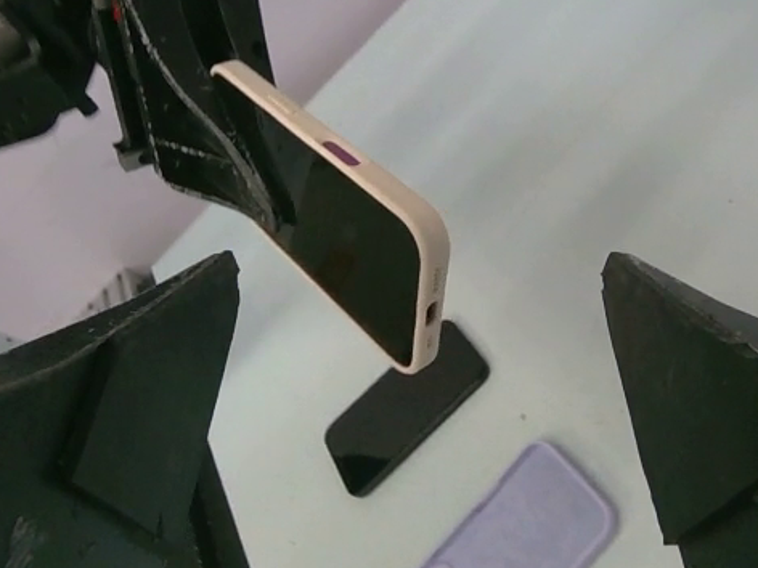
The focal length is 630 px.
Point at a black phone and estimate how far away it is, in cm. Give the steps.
Location: (403, 408)
Opposite edges: (338, 470), (470, 344)
Size in pixels = sqrt((470 - 338)**2 + (470 - 344)**2) = 182 px
Physical size ~ 14.7 cm
Distance from the camera = focal length * physical size / size in pixels = 630 * 14.7 / 182 = 50.9 cm
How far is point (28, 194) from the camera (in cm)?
80.8
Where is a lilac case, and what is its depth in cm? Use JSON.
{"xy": [545, 520], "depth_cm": 40.0}
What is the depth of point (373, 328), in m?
0.238
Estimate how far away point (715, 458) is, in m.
0.092
